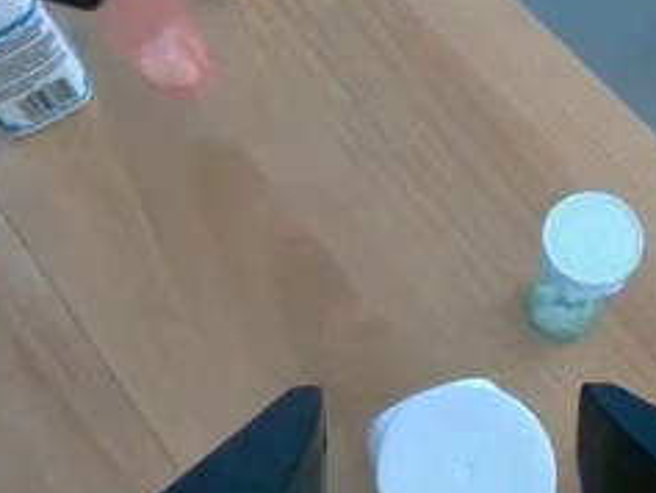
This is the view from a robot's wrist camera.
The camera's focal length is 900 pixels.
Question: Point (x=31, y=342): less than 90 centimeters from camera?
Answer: Yes

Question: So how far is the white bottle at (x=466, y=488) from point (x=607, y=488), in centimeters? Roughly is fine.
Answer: It's about 10 centimeters.

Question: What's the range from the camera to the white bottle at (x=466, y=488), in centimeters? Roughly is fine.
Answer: 19 centimeters.

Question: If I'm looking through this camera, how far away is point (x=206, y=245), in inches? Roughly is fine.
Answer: It's 12 inches away.

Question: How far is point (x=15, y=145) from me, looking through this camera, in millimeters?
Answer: I'd say 328 millimeters.

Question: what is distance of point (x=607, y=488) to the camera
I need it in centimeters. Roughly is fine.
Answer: It's roughly 9 centimeters from the lens.

